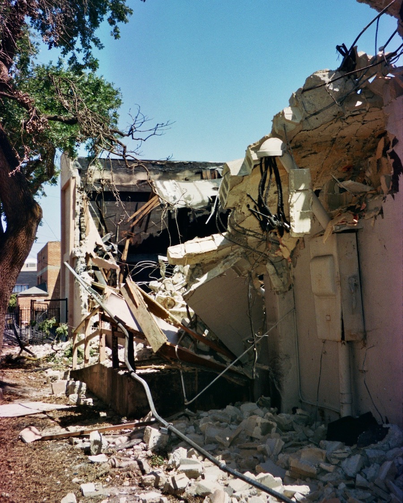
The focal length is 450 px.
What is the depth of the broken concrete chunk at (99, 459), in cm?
559.0
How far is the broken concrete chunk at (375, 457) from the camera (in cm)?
412.9
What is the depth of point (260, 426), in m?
5.562
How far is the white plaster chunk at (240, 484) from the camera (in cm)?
431.2
